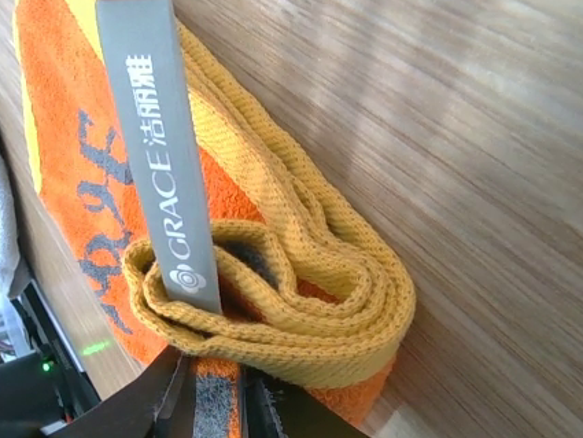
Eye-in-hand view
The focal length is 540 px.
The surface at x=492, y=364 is 0.0 cm above the work surface.
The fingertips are 1.9 cm off the work surface.
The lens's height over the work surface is 8.0 cm.
